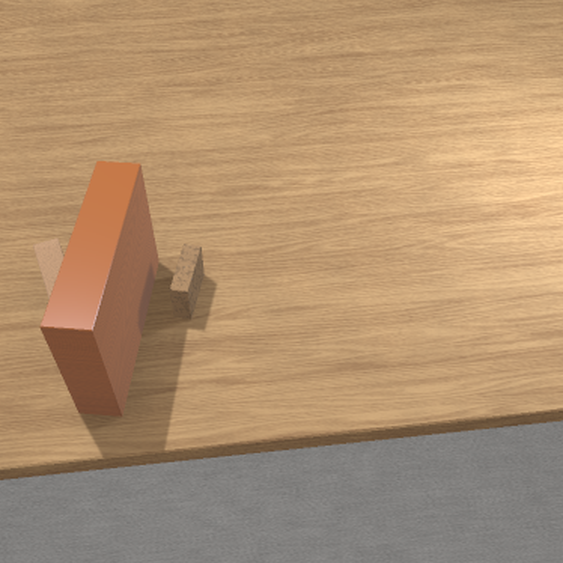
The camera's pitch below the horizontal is 50 deg.
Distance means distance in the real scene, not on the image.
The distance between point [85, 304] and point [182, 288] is 17 cm.
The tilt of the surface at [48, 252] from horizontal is 0 deg.
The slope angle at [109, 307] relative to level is 90 deg.
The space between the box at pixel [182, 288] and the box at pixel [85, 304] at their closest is 3 cm.
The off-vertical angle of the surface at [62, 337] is 0 deg.
